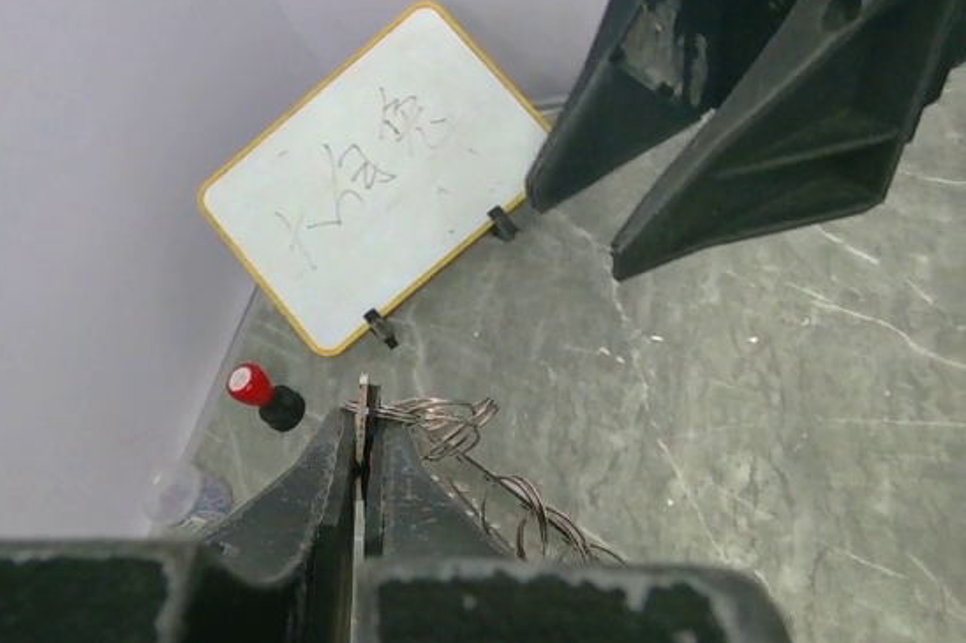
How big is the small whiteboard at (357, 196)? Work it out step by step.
True size: about 29.8 cm
Edges: (258, 281), (501, 74)
Apparent size = sqrt((501 - 258)^2 + (281 - 74)^2) = 319 px
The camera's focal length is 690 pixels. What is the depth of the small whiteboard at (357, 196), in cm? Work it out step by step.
Distance from the camera = focal length * true size / apparent size = 690 * 29.8 / 319 = 64.5 cm
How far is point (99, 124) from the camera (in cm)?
62.0
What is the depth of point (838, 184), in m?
0.198
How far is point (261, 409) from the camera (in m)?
0.642
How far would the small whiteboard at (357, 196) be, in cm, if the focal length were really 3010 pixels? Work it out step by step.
Distance from the camera = focal length * true size / apparent size = 3010 * 29.8 / 319 = 281.2 cm
